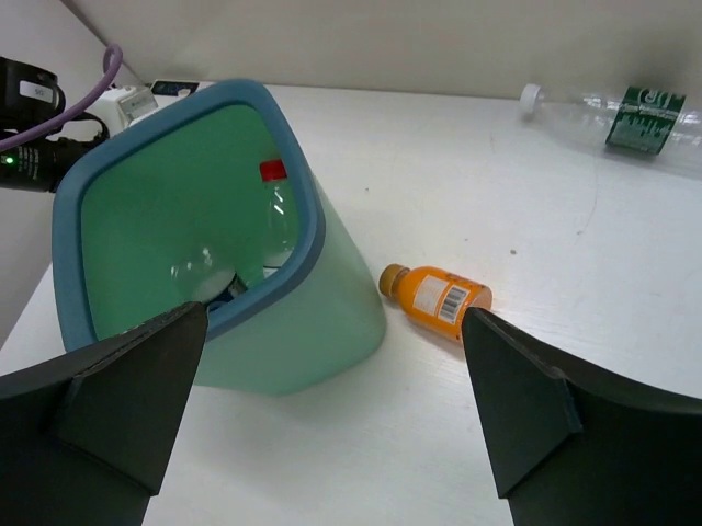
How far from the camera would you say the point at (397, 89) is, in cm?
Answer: 63.1
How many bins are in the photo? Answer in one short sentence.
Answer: There is one bin.
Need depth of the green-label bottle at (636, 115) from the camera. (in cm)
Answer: 45.0
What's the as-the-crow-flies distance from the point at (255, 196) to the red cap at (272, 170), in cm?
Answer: 4.9
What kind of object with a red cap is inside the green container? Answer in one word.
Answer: Bottle
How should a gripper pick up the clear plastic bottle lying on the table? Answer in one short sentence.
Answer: Grip it gently around the middle, since thin plastic can crush easily.
